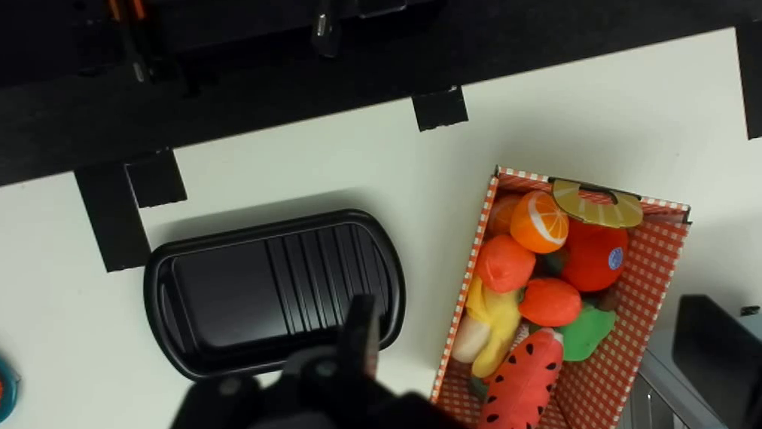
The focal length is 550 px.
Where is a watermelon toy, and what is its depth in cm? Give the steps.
Location: (523, 381)
Opposite edges: (496, 372), (550, 399)
Apparent span = √((550 − 496)² + (399 − 372)²) = 60 px
True span ≈ 5.5 cm
Depth = focal length × true span ÷ apparent span = 550 × 5.5 ÷ 60 = 50.4 cm
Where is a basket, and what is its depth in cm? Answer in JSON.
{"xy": [593, 385], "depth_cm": 55.5}
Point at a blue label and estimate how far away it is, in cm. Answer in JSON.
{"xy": [617, 251], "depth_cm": 48.9}
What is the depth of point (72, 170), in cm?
54.9
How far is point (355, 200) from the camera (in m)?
0.560
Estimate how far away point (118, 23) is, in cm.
54.6
